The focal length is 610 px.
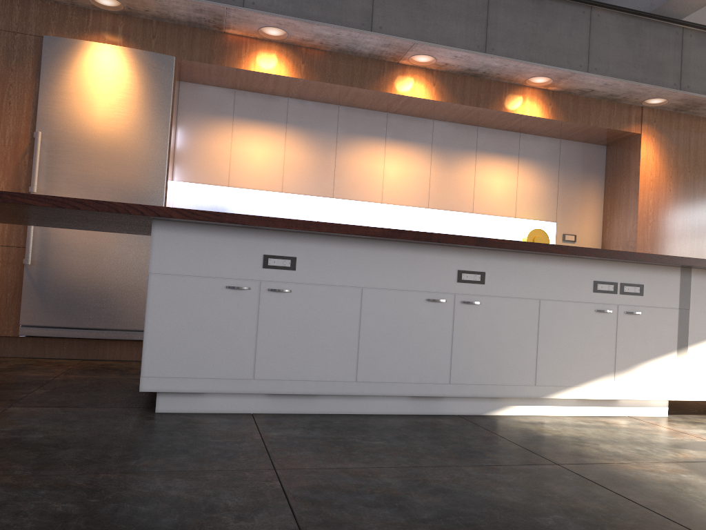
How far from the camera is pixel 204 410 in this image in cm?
297

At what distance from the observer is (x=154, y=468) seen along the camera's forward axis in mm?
2016

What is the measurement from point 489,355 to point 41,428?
84.8 inches

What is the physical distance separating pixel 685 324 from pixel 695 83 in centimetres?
315

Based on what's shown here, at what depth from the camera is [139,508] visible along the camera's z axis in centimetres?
165

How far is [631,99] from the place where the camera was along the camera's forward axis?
6.00 m

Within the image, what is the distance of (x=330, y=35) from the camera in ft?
16.3

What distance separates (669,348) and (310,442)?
235 cm

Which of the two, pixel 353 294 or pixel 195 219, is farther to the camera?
pixel 353 294

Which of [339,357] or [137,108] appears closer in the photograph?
[339,357]

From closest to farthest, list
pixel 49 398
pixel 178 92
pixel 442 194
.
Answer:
pixel 49 398, pixel 178 92, pixel 442 194

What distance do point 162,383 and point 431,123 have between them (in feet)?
13.6

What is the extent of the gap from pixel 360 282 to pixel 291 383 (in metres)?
0.61

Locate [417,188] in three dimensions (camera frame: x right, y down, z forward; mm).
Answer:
(381, -896, 6063)

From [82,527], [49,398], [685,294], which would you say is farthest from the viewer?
[685,294]

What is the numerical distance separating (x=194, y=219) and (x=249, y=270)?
362mm

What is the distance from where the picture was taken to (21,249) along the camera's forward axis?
4579mm

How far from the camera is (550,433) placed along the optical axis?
117 inches

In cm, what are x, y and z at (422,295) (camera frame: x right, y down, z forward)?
(23, 9, 323)

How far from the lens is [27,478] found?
1.83 metres

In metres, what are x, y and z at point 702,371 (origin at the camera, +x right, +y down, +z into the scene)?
(1.98, 0.57, 3.74)

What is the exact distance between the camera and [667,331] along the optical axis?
366cm
